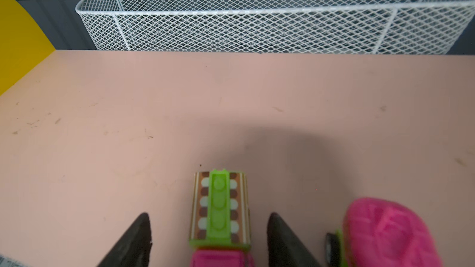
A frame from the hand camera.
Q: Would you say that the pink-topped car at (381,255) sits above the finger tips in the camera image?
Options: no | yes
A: no
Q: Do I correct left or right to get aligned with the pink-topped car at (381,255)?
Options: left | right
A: right
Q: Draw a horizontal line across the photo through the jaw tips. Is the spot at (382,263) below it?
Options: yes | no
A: yes
